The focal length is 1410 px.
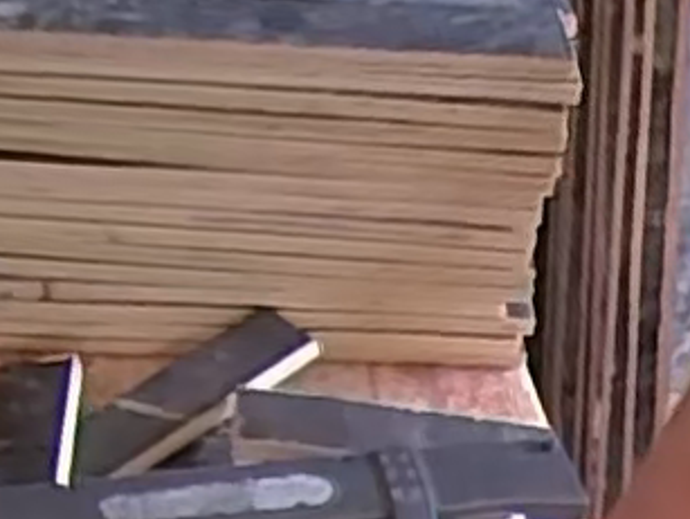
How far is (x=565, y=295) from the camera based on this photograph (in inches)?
44.31

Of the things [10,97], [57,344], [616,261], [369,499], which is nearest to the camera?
[369,499]

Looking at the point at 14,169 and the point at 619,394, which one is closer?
the point at 14,169

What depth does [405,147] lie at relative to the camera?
2.576 ft

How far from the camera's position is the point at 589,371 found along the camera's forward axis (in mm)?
1097

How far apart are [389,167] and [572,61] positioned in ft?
0.382

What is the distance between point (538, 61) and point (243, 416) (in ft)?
0.817

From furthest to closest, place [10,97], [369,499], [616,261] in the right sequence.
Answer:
[616,261]
[10,97]
[369,499]

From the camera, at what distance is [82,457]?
76.2 centimetres

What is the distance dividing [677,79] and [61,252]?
42.6 centimetres

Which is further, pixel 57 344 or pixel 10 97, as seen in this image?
pixel 57 344

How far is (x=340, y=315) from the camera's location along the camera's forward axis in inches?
33.51

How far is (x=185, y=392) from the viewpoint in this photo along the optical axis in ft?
2.575

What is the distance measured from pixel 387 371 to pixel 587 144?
0.302 m

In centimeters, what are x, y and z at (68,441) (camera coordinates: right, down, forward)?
(-14.5, 9.7, 75.8)

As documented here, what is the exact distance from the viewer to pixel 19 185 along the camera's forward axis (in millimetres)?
790

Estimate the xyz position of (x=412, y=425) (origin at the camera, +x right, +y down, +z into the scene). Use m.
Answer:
(0.038, 0.093, 0.787)

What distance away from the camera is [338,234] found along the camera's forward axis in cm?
81.9

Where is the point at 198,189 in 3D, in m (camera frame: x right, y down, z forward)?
(-0.080, -0.038, 0.796)

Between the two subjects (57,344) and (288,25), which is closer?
(288,25)

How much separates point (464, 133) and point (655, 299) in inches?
11.75

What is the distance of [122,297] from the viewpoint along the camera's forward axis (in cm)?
83.5

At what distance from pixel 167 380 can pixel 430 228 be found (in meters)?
0.173
